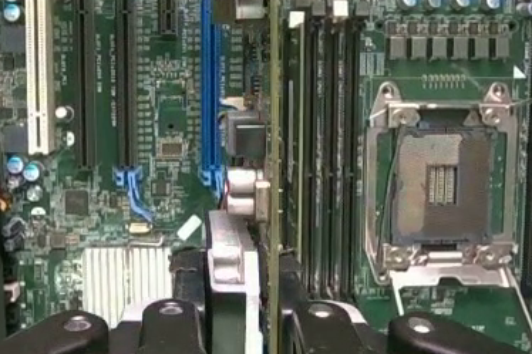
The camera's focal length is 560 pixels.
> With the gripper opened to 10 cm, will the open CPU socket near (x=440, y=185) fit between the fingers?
yes
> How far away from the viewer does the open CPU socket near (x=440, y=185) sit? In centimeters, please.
28
